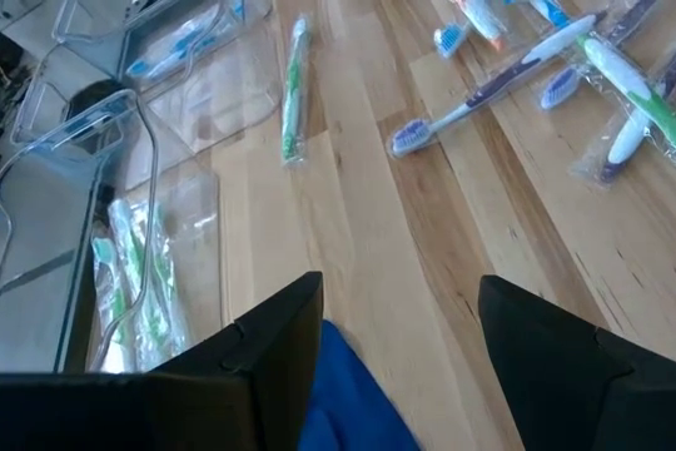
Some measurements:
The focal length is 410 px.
**If someone blew on the green toothbrush at x=617, y=69 from the side facing away from the middle of the photo, which way would it drift in the image, right or left?**
left

**Hit the green toothbrush at x=617, y=69 sideways toward the farthest side edge of the frame. Which way is that, left or right?**
left

